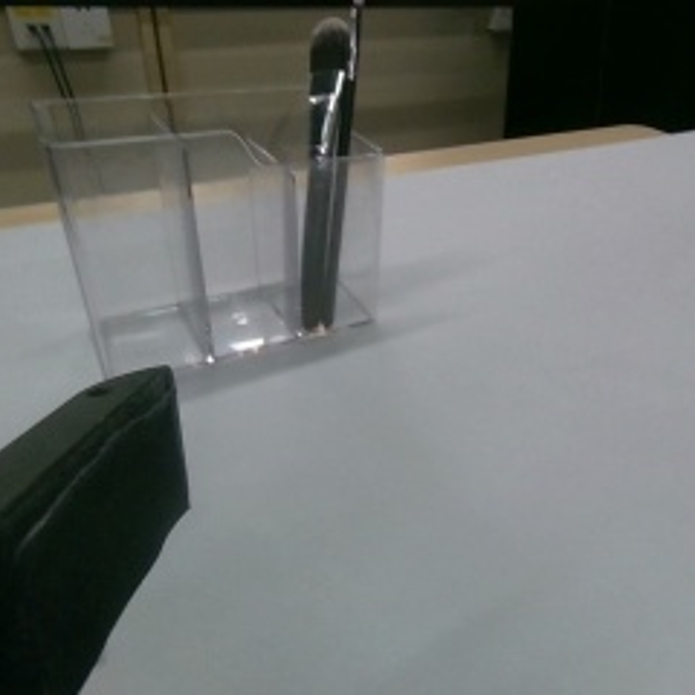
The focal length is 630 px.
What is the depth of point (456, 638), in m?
0.177
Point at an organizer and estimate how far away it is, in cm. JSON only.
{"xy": [180, 166], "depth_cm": 22.3}
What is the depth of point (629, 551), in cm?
20.6
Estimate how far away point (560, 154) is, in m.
0.563
